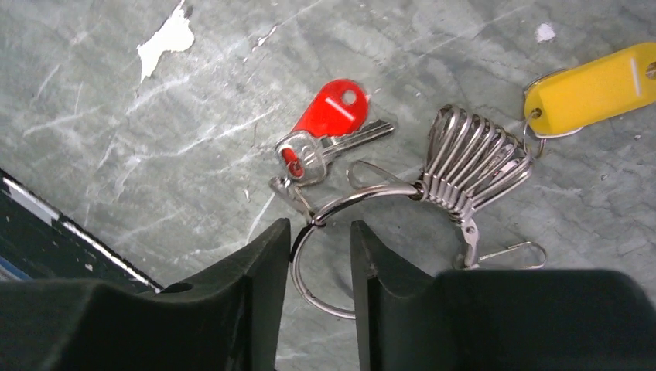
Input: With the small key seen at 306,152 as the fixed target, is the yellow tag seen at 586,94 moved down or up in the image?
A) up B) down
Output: B
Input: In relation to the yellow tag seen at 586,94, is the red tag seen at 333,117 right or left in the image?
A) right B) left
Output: B
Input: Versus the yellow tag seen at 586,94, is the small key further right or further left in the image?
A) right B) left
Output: B
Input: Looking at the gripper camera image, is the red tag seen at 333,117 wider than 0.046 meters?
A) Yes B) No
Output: B
